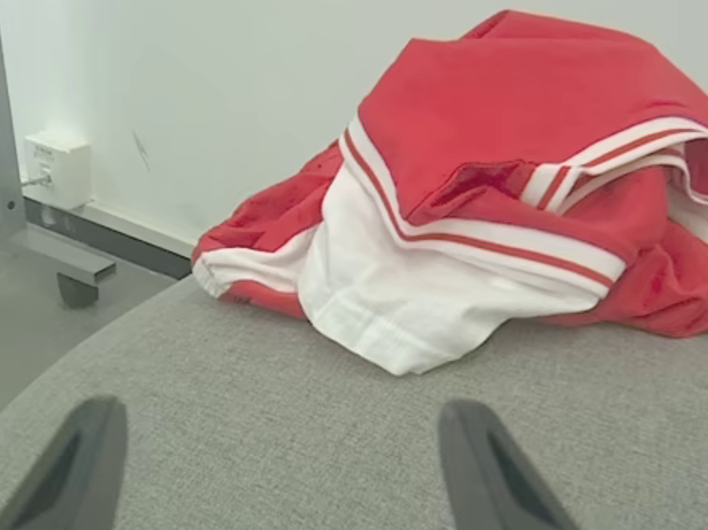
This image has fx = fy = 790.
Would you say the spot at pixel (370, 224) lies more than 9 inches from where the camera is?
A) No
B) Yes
B) Yes
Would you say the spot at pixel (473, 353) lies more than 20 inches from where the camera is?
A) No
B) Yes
A) No
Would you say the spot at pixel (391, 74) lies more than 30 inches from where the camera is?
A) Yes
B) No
B) No
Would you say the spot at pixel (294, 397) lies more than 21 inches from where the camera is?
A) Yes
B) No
B) No
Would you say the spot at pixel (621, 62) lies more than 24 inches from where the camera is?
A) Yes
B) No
B) No
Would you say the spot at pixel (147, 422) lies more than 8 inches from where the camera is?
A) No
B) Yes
B) Yes
